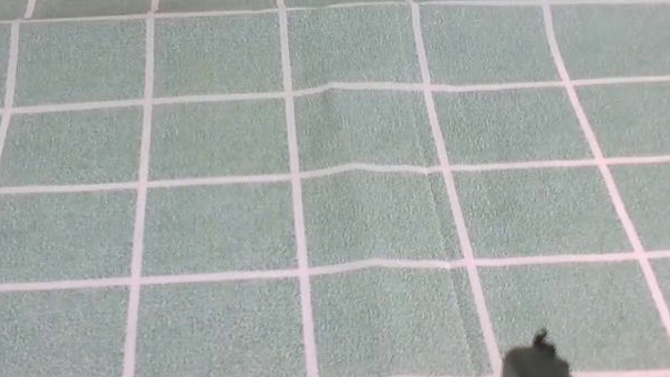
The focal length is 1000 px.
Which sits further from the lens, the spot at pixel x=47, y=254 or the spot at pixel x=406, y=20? The spot at pixel x=406, y=20, by depth.
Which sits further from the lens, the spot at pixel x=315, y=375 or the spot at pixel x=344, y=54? The spot at pixel x=344, y=54, by depth.
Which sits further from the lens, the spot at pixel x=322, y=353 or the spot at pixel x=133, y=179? The spot at pixel x=133, y=179, by depth.
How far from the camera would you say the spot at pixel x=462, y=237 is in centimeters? I'd estimate 30.0 centimetres.
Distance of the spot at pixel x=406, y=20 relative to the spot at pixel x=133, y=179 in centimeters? ~12.6 centimetres
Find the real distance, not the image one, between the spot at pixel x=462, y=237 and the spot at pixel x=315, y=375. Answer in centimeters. Just about 6.6 centimetres.
